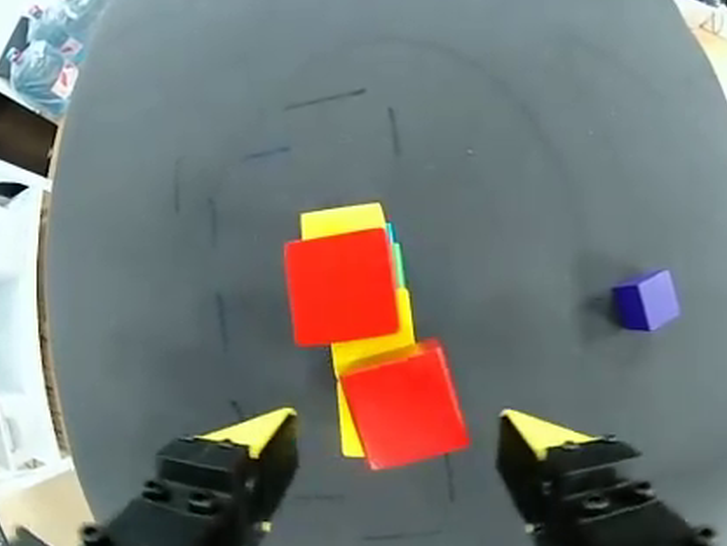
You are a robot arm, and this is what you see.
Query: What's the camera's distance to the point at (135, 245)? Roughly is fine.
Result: Around 10 inches
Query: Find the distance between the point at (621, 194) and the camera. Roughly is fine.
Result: Around 8 inches
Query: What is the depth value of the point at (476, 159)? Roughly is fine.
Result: Around 9 inches
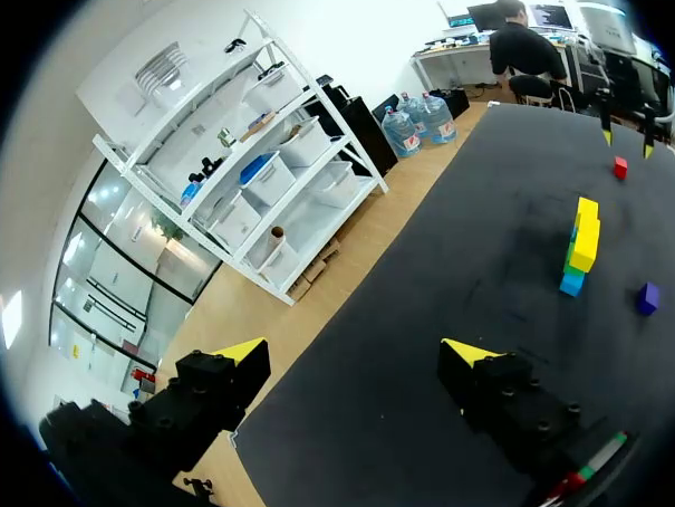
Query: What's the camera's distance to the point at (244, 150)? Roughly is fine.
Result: Around 45 inches
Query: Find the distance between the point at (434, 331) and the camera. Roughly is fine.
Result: Around 12 inches
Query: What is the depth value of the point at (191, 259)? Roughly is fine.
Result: Around 103 inches
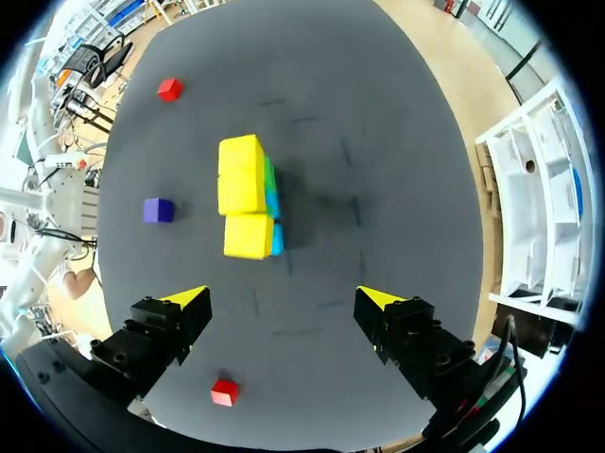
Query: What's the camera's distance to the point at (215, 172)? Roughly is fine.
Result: Around 9 inches
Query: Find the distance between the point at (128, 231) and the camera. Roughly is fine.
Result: Around 10 inches
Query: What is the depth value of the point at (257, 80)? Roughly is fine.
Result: Around 10 inches
